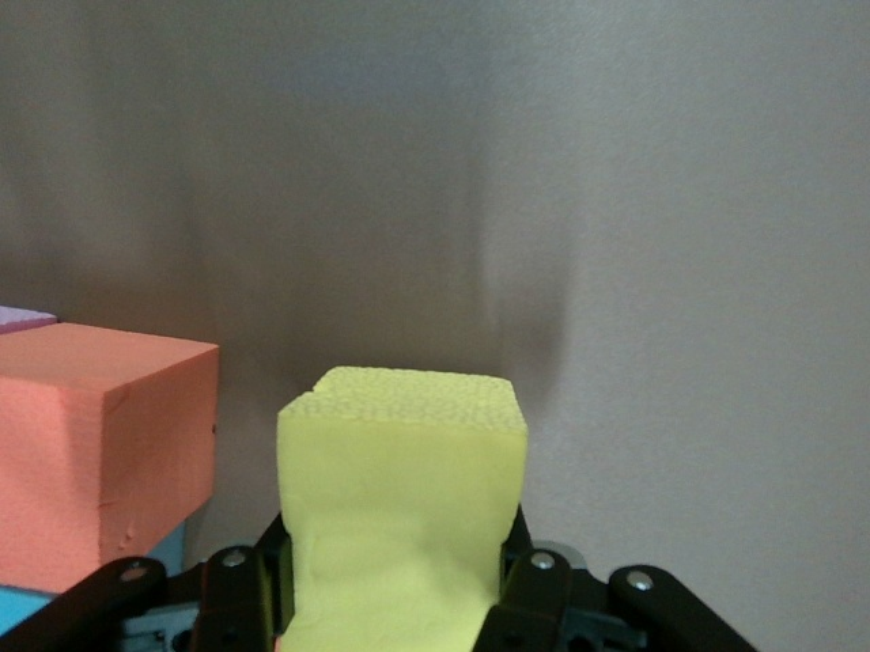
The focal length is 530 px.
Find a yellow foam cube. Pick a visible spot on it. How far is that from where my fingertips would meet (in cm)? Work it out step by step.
Where the fingertips would meet: pixel (406, 530), depth ≈ 16.4 cm
Yellow foam cube: pixel (403, 462), depth ≈ 12.1 cm
Ahead = object depth - fingertip depth = 12.1 - 16.4 = -4.3 cm
Right of the fingertips ≈ 0.2 cm
Down from the fingertips ≈ -3.2 cm
Distance = √(ahead² + right² + down²) = √((-4.3)² + 0.2² + (-3.2)²) = 5.4 cm
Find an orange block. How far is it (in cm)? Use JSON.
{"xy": [106, 410], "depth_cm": 13.1}
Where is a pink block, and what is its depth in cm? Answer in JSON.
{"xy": [14, 318], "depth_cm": 17.6}
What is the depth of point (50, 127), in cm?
17.8
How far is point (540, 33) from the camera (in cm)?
16.6
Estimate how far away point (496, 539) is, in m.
0.12
